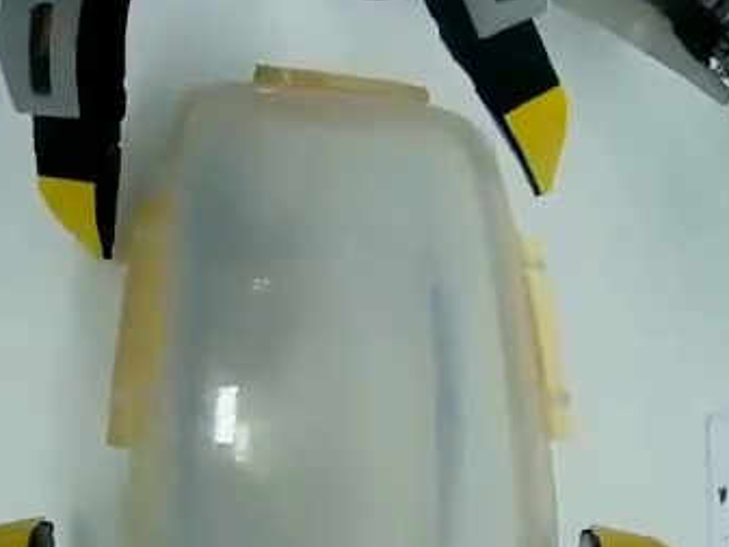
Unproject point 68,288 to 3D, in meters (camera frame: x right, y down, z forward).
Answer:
(-0.125, 0.005, 0.165)

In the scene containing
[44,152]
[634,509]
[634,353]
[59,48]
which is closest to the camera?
[59,48]

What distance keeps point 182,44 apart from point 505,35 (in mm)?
226

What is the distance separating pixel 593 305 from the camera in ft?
0.772

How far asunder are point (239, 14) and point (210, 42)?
0.134 ft

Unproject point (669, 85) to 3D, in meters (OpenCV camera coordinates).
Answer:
(0.389, -0.241, 0.444)

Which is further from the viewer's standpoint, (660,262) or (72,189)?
(660,262)

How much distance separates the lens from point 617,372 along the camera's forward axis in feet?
0.723

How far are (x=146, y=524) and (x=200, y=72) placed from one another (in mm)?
236

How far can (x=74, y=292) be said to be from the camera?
16.5cm

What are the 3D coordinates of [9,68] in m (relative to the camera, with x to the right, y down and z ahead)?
(-0.091, -0.058, 0.085)

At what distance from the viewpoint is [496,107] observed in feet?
0.377

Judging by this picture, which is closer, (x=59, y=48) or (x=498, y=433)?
(x=59, y=48)

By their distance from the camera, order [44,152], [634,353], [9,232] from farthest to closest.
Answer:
1. [634,353]
2. [9,232]
3. [44,152]

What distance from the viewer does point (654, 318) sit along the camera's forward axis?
248 millimetres

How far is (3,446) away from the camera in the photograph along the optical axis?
12.8 cm

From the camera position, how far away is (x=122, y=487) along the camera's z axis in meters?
0.138

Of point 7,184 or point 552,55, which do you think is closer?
point 7,184

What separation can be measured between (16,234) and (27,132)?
0.227 feet

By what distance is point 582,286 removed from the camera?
23.9cm

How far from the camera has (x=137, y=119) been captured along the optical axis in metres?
0.212

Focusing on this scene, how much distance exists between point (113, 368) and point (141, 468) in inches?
1.62

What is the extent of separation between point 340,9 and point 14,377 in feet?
1.033
